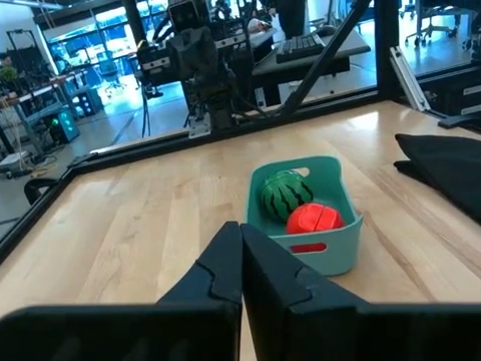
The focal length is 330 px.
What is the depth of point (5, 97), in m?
3.893
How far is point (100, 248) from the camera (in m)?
0.445
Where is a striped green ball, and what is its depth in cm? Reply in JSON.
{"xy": [287, 192], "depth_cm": 35.6}
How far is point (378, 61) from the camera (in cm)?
68.0
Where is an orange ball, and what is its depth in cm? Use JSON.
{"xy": [314, 217], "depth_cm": 29.7}
